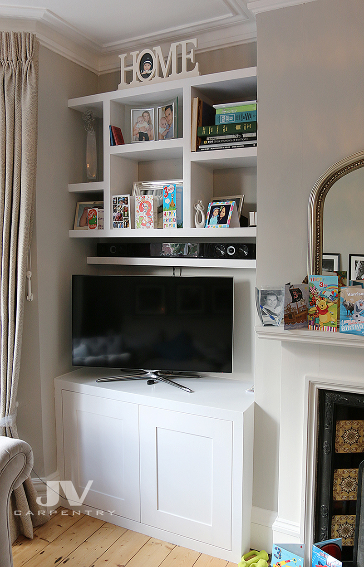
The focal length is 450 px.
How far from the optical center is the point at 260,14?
79.8 inches

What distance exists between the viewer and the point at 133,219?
101 inches

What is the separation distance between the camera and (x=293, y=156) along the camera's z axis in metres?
1.98

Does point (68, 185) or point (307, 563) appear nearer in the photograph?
point (307, 563)

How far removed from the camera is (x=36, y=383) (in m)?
2.50

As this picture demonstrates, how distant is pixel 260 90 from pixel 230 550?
2174mm

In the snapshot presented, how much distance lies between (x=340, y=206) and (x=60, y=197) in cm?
157

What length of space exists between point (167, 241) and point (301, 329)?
112 cm

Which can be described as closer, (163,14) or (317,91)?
(317,91)

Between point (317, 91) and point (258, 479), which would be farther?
point (258, 479)

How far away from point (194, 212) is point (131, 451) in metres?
1.31

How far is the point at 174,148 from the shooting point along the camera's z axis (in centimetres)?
240

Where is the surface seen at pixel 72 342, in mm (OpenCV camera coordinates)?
(-642, 344, 2627)

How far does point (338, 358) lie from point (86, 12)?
2078 millimetres

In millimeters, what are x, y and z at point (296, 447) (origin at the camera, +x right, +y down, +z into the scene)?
(519, 748, 2039)

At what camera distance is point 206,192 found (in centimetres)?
248

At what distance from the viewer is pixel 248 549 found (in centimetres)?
220

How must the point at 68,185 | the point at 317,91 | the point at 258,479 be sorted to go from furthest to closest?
the point at 68,185
the point at 258,479
the point at 317,91

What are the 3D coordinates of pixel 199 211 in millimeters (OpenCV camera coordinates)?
(90, -383, 2373)

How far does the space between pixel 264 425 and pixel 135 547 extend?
2.98 ft

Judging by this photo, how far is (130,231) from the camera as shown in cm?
251

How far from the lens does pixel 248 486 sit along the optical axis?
220 centimetres

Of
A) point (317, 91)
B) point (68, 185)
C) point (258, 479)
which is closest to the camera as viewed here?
point (317, 91)
